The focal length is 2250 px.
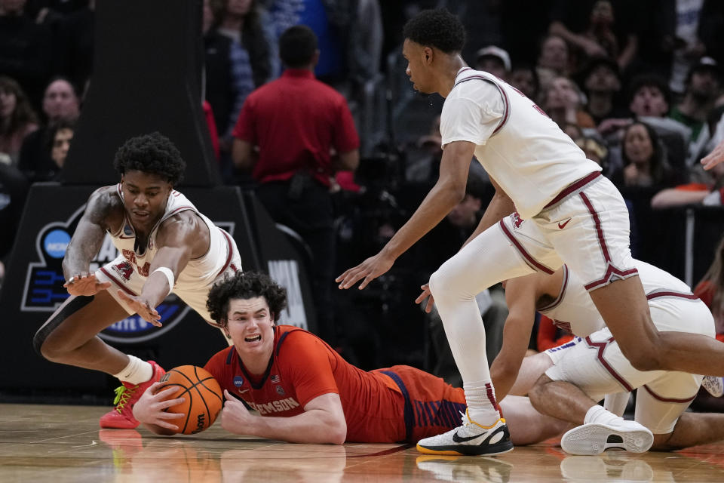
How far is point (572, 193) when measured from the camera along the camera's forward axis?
980 cm

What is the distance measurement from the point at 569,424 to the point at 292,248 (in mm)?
5422

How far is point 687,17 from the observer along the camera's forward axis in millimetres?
22672

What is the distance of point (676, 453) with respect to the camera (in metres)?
11.0

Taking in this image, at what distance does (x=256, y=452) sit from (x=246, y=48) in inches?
427

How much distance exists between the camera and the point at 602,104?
21547 mm

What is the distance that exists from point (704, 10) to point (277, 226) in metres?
8.07

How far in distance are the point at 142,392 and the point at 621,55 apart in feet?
39.6

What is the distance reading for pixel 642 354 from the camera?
31.3ft

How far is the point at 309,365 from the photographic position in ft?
34.0

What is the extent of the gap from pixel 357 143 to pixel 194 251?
603 cm

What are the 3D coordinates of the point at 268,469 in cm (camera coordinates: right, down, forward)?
(-37, 91, 897)

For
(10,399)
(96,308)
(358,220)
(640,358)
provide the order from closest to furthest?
(640,358), (96,308), (10,399), (358,220)

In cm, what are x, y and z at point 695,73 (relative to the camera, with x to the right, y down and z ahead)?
(307, -154, 2067)

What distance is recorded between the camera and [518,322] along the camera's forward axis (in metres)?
10.9

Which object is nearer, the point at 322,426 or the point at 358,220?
the point at 322,426

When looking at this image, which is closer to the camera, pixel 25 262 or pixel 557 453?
pixel 557 453

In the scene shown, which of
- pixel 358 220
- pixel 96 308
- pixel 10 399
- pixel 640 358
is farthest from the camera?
pixel 358 220

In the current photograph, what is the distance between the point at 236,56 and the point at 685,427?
9.22 m

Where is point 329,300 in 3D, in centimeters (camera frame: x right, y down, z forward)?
(-25, 46, 1745)

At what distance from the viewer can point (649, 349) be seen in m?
9.54

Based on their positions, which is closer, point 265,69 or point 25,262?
point 25,262

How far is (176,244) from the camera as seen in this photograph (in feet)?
36.8
